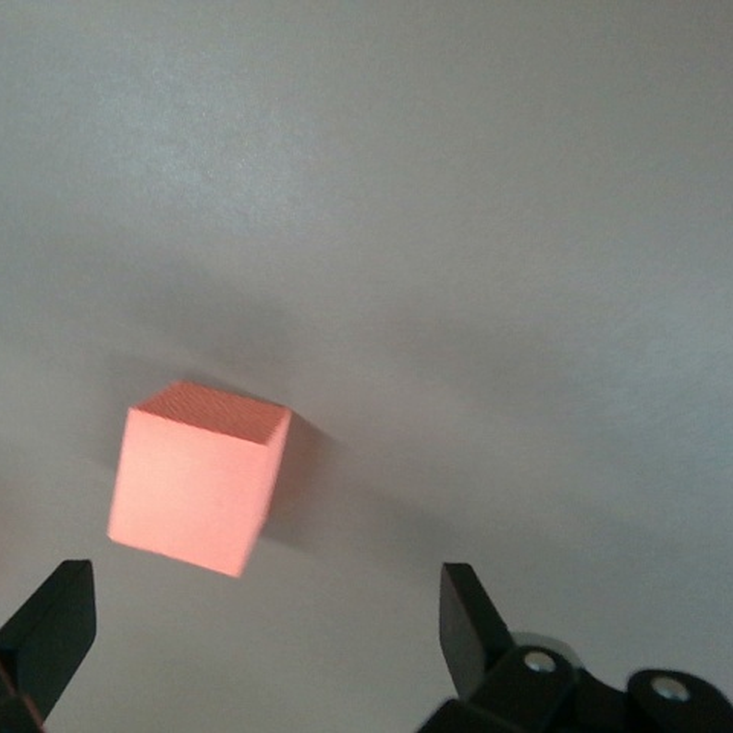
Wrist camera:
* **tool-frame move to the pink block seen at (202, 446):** 3.2 centimetres to the left, 2.5 centimetres up and 8.3 centimetres forward.
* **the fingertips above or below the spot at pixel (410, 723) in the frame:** Above.
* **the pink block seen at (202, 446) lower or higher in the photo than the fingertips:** Higher.
